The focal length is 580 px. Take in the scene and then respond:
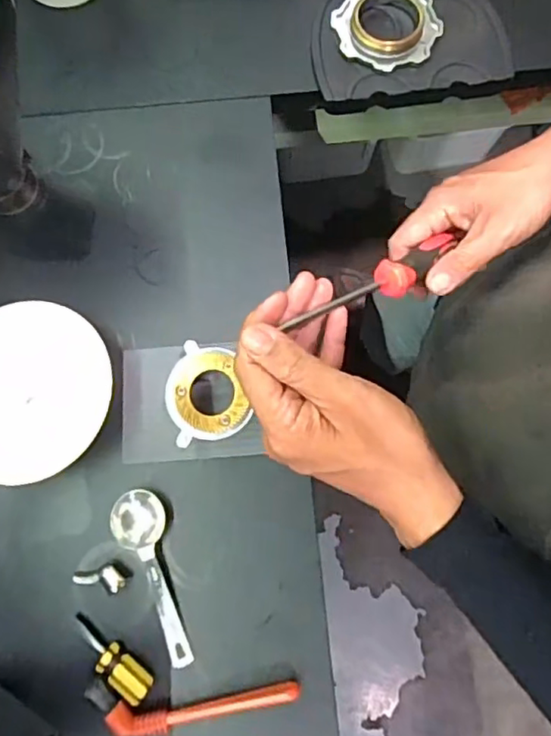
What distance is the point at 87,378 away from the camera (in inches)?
19.10

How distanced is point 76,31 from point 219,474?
0.488 m

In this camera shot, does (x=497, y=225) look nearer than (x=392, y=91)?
Yes

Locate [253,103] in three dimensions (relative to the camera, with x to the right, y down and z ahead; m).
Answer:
(-0.023, -0.283, 0.575)

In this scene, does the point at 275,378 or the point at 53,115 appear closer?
the point at 275,378

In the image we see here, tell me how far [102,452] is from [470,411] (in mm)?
311

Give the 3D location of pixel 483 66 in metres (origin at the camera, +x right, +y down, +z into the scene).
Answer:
(0.220, -0.320, 0.569)

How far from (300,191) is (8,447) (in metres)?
1.170

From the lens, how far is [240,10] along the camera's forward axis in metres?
0.580

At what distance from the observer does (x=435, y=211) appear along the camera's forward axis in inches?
16.23

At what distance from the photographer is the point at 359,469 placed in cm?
32.3

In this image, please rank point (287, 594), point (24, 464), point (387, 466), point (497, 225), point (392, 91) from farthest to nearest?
point (392, 91), point (287, 594), point (24, 464), point (497, 225), point (387, 466)

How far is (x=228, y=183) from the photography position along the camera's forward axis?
56.9cm

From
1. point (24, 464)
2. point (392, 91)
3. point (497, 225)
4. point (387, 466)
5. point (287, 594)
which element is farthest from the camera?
point (392, 91)

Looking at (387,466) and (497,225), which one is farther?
(497,225)

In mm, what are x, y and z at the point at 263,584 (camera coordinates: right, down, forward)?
(-11, 169, 521)

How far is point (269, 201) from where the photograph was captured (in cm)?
57.4

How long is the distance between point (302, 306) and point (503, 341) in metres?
0.139

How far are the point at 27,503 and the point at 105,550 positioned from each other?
0.078 m

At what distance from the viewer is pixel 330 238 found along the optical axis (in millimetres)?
1457

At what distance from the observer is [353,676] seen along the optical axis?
4.631 feet

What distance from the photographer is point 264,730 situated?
0.509 metres

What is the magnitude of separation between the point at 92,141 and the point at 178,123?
0.296 ft
